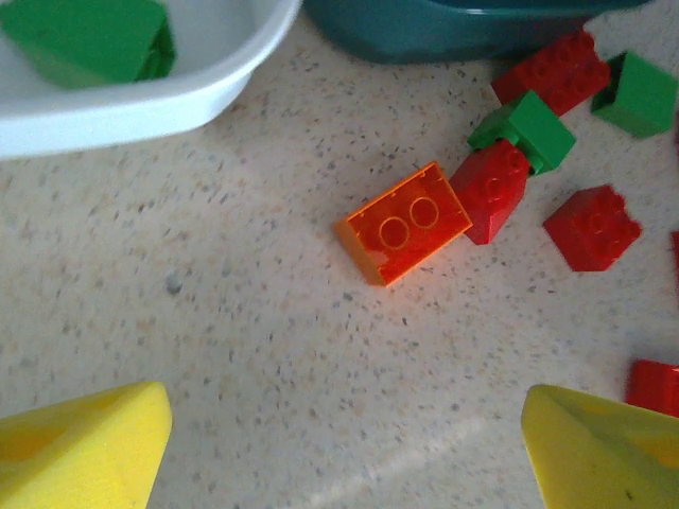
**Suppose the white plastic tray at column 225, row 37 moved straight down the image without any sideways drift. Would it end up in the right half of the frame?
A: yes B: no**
B

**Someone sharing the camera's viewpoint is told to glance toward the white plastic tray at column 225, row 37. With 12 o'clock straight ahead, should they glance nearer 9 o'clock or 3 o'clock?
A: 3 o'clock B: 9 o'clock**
B

